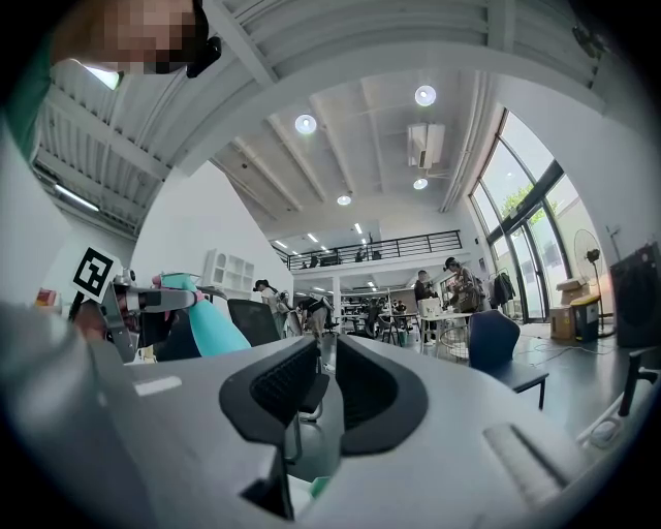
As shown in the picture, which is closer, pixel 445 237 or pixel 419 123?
pixel 419 123

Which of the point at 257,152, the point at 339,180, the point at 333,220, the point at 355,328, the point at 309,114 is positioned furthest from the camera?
the point at 333,220

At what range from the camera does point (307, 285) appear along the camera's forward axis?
6896 mm

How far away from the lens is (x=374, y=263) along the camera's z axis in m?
5.423

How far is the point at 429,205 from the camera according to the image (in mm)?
5372

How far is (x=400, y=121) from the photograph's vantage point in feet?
10.888

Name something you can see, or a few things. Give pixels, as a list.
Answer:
- bottle [213,323]

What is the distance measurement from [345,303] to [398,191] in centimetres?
500.8

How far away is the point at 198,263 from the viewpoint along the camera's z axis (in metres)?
2.147

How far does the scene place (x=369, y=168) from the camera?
5.124 meters

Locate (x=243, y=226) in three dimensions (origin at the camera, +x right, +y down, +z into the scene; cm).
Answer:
(-187.9, -69.3, 318.3)

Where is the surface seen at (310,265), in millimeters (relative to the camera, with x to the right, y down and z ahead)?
(-793, 312, 6954)

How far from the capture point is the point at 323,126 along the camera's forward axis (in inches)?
139.40

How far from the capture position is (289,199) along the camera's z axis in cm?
630.9

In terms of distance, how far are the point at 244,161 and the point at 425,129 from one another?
5.568m

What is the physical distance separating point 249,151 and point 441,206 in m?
7.058

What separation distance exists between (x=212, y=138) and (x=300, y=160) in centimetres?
437.0

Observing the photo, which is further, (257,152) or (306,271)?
(306,271)
